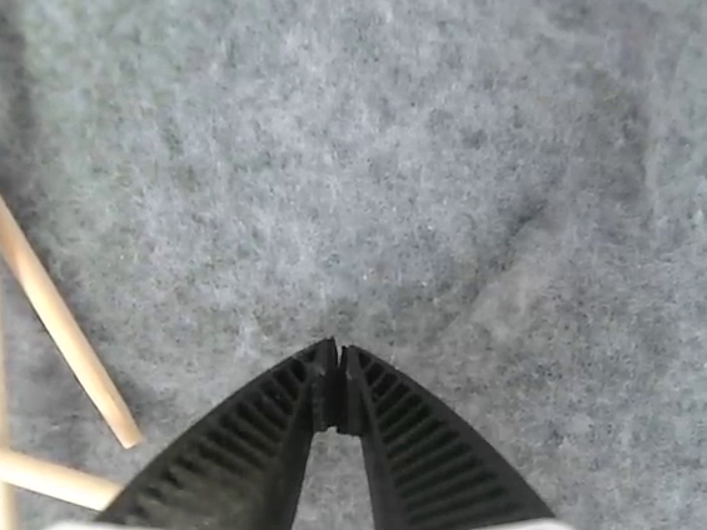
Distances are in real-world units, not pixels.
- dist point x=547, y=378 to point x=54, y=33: 139 mm
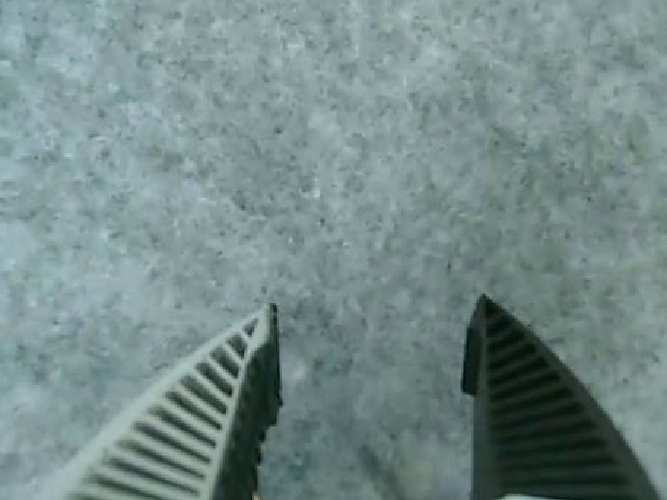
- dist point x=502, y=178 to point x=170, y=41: 72 mm
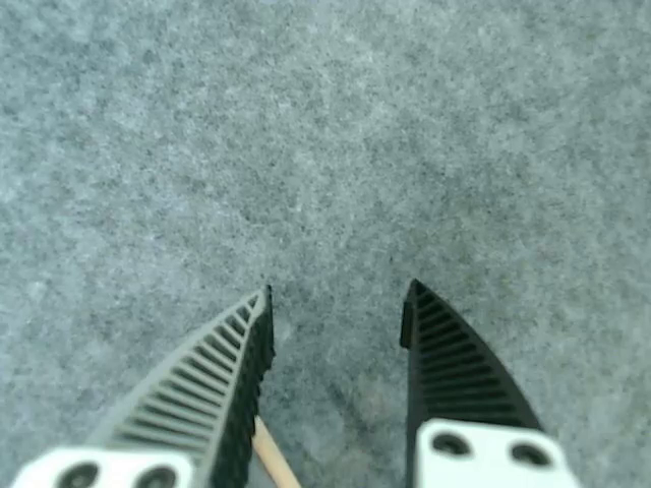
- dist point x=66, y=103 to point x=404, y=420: 128 mm
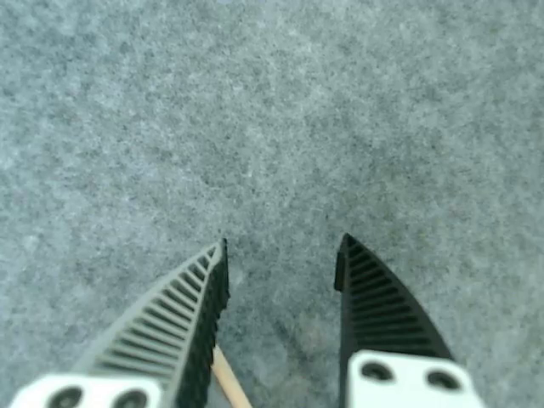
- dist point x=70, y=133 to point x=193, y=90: 40 mm
